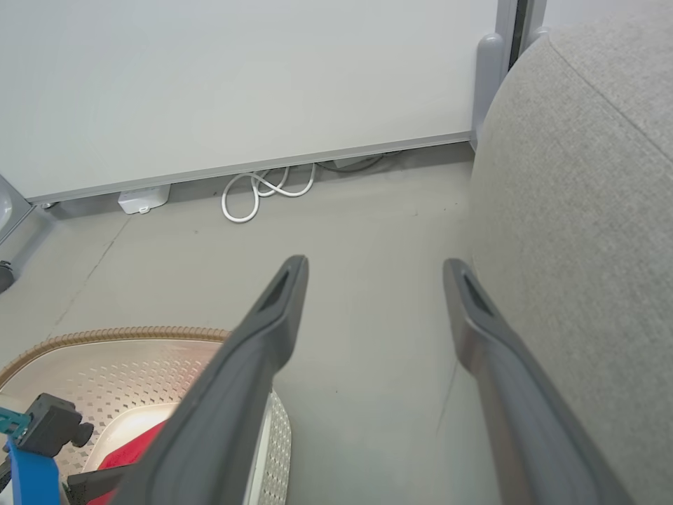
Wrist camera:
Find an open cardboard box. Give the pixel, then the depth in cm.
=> Open cardboard box not visible
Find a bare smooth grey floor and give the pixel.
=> 366,232
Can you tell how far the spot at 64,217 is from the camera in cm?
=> Roughly 82.8 cm
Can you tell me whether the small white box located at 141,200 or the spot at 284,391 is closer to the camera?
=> The spot at 284,391
